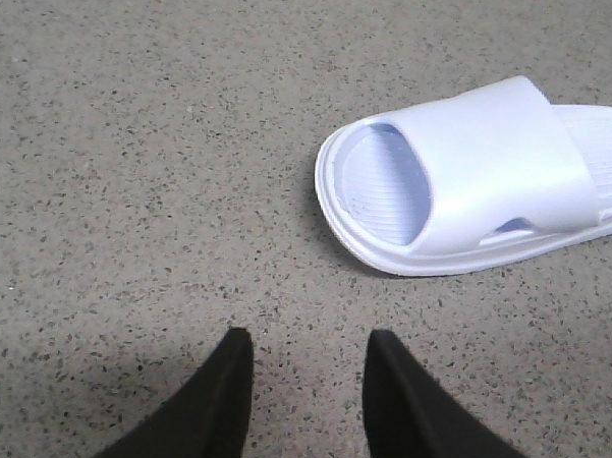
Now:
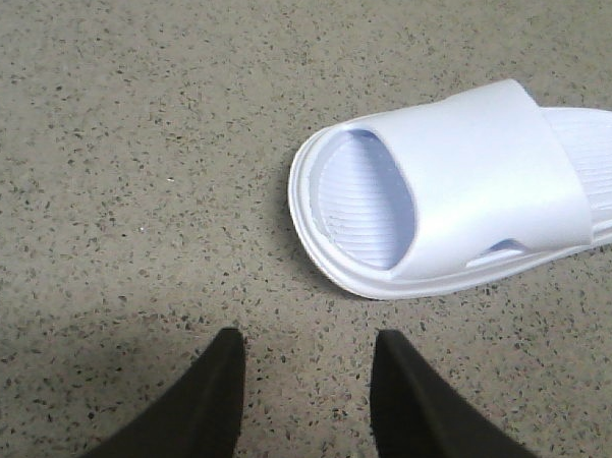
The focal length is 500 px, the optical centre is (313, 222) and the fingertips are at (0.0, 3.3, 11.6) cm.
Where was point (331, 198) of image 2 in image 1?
[353, 183]
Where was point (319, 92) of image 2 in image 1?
[343, 94]
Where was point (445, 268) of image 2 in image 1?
[460, 244]
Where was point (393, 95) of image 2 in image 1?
[412, 97]
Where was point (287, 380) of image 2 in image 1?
[314, 345]
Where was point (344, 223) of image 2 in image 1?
[366, 205]
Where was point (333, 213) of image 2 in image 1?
[356, 196]
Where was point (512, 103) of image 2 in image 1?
[522, 95]
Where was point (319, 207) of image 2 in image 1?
[342, 190]
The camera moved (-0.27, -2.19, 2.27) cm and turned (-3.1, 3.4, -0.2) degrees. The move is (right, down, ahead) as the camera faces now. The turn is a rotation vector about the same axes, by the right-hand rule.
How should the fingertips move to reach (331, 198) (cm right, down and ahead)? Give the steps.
Match in image 1: (353, 183)
Lens distortion: small
Corrected for the turn = (353, 183) rotated by (3.1, -3.4, 0.2) degrees = (324, 156)
Parallax in y = 156 − 198 = -42 px
Pixels from centre = 156 − 222 = -66 px
Depth = (focal length × move down − pixels from centre × move ahead) ÷ parallax = (500 × (-2.19) − (-66) × 2.27) ÷ (-42) = (-1095 − (-149.82)) ÷ (-42) = -945.18 ÷ (-42) = 22.5 cm
Right of the camera = (x − centre x) × depth ÷ focal length = (331 − 313) × 22.5 ÷ 500 = 0.8 cm
Down from the camera = (y − centre y) × depth ÷ focal length = (198 − 222) × 22.5 ÷ 500 = -1.1 cm
From the fingertips = (right, down, depth) − fingertips = (0.8, -1.1, 22.5) − (0.0, 3.3, 11.6) = (0.8, -4.4, 10.9) cm
If I closed now, would that point be between the fingertips? no
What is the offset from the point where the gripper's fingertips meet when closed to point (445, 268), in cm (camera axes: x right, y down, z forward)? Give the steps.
Match in image 1: (460, 244)
Lens distortion: small
Corrected for the turn = (460, 244) rotated by (3.1, -3.4, 0.2) degrees = (428, 217)
Parallax in y = 217 − 268 = -51 px
Pixels from centre = 217 − 222 = -5 px
Depth = (focal length × move down − pixels from centre × move ahead) ÷ parallax = (500 × (-2.19) − (-5) × 2.27) ÷ (-51) = (-1095 − (-11.35)) ÷ (-51) = -1083.65 ÷ (-51) = 21.2 cm
Right of the camera = (x − centre x) × depth ÷ focal length = (445 − 313) × 21.2 ÷ 500 = 5.6 cm
Down from the camera = (y − centre y) × depth ÷ focal length = (268 − 222) × 21.2 ÷ 500 = 2.0 cm
From the fingertips = (right, down, depth) − fingertips = (5.6, 2.0, 21.2) − (0.0, 3.3, 11.6) = (5.6, -1.3, 9.6) cm
If I closed now, would that point be between the fingertips? no
